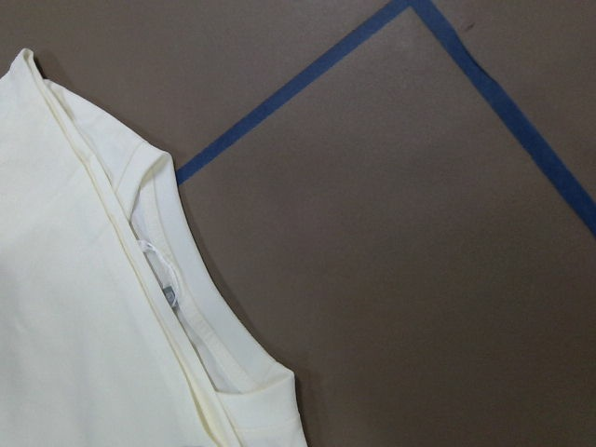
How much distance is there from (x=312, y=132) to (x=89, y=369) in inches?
8.66

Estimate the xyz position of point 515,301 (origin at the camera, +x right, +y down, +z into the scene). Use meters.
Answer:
(0.107, 0.039, 0.212)

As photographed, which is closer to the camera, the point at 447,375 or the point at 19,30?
the point at 447,375

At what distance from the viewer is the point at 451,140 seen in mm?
231

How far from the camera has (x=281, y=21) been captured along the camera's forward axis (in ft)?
0.899

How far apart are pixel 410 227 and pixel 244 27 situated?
0.170 metres

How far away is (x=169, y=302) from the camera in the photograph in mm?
277

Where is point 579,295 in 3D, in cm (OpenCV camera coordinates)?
(13.3, 3.5, 20.3)

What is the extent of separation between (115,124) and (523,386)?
29.7cm

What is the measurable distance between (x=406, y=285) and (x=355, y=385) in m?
0.061

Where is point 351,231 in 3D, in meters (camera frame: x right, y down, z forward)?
(0.030, 0.005, 0.244)

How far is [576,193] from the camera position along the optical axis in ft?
0.681

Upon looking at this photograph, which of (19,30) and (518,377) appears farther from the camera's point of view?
(19,30)

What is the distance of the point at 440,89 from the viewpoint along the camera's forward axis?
0.235 meters

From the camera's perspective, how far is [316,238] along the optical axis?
0.251m

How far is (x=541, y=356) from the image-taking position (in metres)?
0.206

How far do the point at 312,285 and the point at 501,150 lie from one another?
124 mm

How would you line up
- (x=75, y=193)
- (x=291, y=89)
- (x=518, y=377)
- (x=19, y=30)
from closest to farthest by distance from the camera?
(x=518, y=377)
(x=291, y=89)
(x=75, y=193)
(x=19, y=30)

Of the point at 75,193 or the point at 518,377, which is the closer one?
the point at 518,377

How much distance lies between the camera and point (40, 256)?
0.323 meters

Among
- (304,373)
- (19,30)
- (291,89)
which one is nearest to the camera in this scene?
(304,373)

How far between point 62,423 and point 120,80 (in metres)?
0.248

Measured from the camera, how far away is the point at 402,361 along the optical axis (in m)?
0.228
